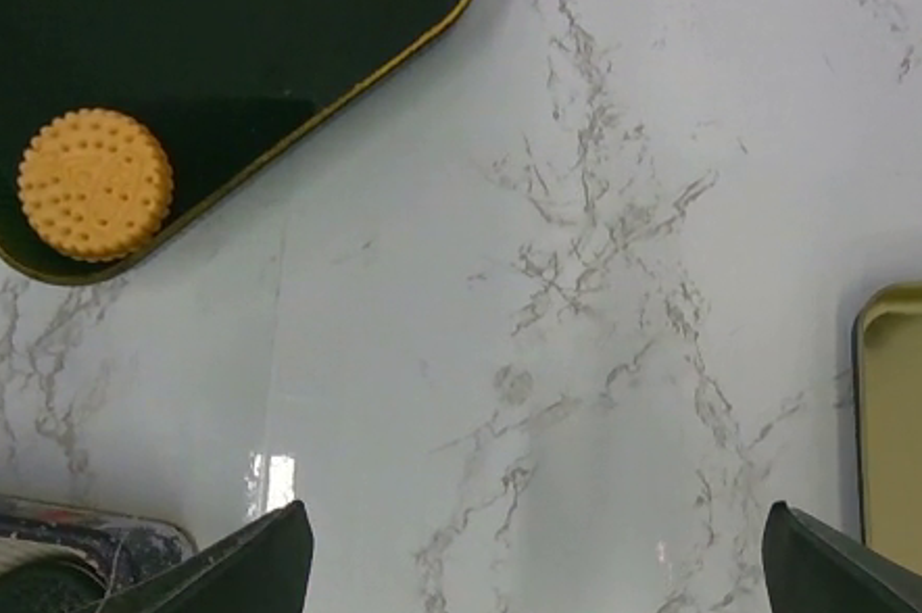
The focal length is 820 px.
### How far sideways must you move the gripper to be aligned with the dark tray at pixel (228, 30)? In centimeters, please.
Roughly 10.3 centimeters to the left for the dark tray at pixel (228, 30).

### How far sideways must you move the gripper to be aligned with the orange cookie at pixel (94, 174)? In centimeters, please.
Roughly 13.9 centimeters to the left for the orange cookie at pixel (94, 174).

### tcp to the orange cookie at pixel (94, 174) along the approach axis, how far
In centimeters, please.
Approximately 14.5 centimeters.

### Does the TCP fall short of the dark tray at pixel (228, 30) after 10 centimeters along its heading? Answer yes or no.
yes

